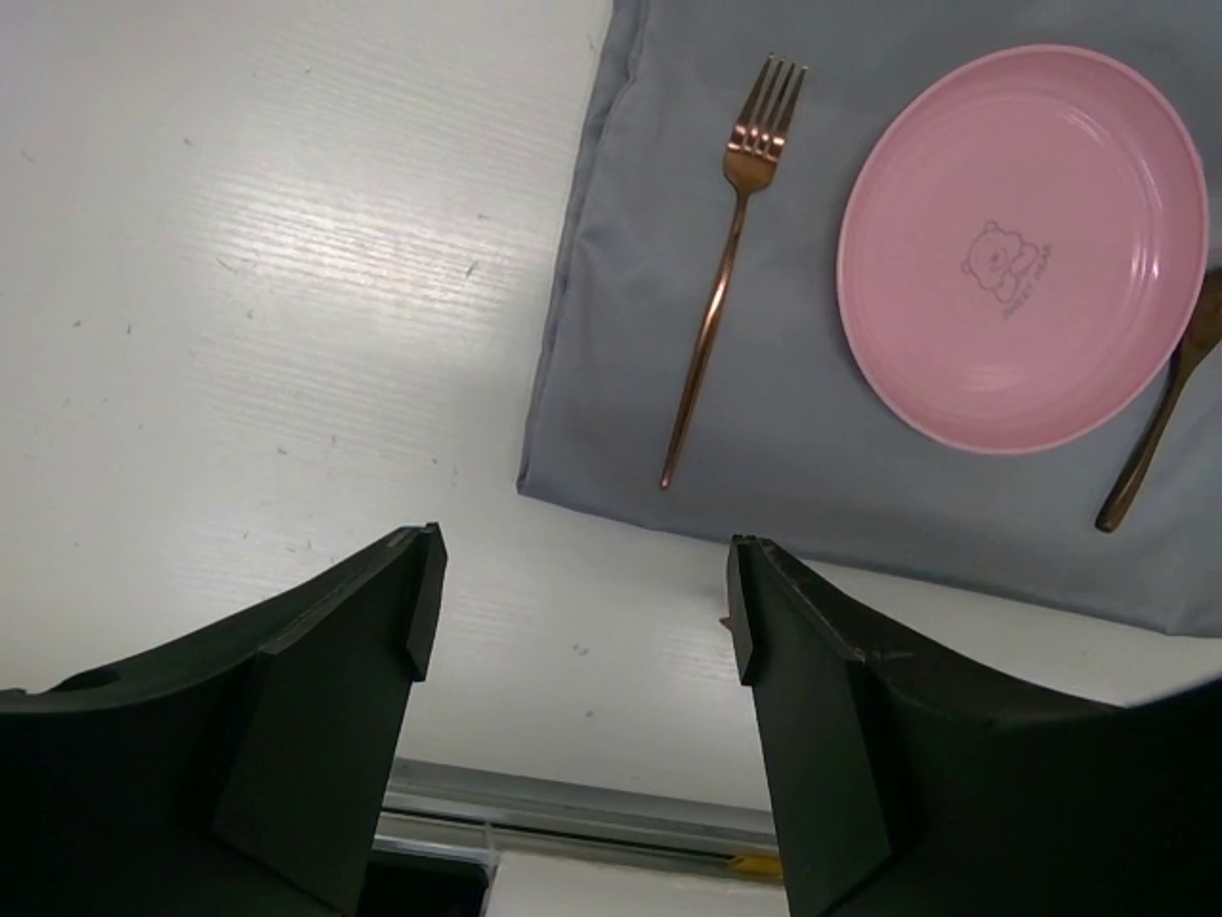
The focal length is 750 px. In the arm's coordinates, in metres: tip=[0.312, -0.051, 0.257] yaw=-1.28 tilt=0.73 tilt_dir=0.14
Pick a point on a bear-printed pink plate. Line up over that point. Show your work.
Bear-printed pink plate: pixel (1024, 234)
Where the gripper would land: (537, 421)
Offset right in the picture ≈ 0.255 m
Offset up in the picture ≈ 0.100 m
Picture right, in the arm's axes = (cos(yaw), sin(yaw)) = (cos(-1.28), sin(-1.28)) = (0.287, -0.958)
Picture up, in the arm's axes = (-sin(yaw), cos(yaw)) = (0.958, 0.287)
Move = offset right * picture right + offset up * picture up = 0.255 * (0.287, -0.958) + 0.100 * (0.958, 0.287) = (0.169, -0.216) m
Goal = tip + move = (0.312, -0.051) + (0.169, -0.216) = (0.481, -0.267) m
Length of the move = sqrt(0.169^2 + (-0.216)^2) = 0.274 m
Lined up to begin with (within 0.02 m)? 0.274 >= 0.02, so no
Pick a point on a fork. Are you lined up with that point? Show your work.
Fork: pixel (757, 138)
Where the gripper would land: (537, 421)
Offset right in the picture ≈ 0.108 m
Offset up in the picture ≈ 0.140 m
Picture right, in the arm's axes = (cos(yaw), sin(yaw)) = (cos(-1.28), sin(-1.28)) = (0.287, -0.958)
Picture up, in the arm's axes = (-sin(yaw), cos(yaw)) = (0.958, 0.287)
Move = offset right * picture right + offset up * picture up = 0.108 * (0.287, -0.958) + 0.140 * (0.958, 0.287) = (0.165, -0.063) m
Goal = tip + move = (0.312, -0.051) + (0.165, -0.063) = (0.477, -0.114) m
Length of the move = sqrt(0.165^2 + (-0.063)^2) = 0.177 m
Lined up (within 0.02 m)? 0.177 >= 0.02, so no
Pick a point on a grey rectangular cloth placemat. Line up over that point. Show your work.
Grey rectangular cloth placemat: pixel (799, 459)
Where the gripper would land: (537, 421)
Offset right in the picture ≈ 0.140 m
Offset up in the picture ≈ -0.021 m
Picture right, in the arm's axes = (cos(yaw), sin(yaw)) = (cos(-1.28), sin(-1.28)) = (0.287, -0.958)
Picture up, in the arm's axes = (-sin(yaw), cos(yaw)) = (0.958, 0.287)
Move = offset right * picture right + offset up * picture up = 0.140 * (0.287, -0.958) + (-0.021) * (0.958, 0.287) = (0.020, -0.140) m
Goal = tip + move = (0.312, -0.051) + (0.020, -0.140) = (0.332, -0.191) m
Length of the move = sqrt(0.020^2 + (-0.140)^2) = 0.141 m
Lined up to begin with (within 0.02 m)? 0.141 >= 0.02, so no
